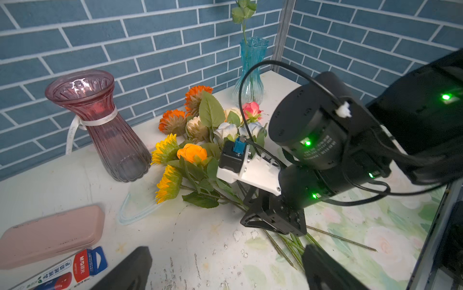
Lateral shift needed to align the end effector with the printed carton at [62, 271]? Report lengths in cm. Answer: 28.0 cm left, more or less.
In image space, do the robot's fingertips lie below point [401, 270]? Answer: No.
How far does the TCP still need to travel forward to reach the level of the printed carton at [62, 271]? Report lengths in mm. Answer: The printed carton at [62, 271]: 100 mm.
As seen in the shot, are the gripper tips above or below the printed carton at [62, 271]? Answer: In the shot, the gripper tips are above the printed carton at [62, 271].
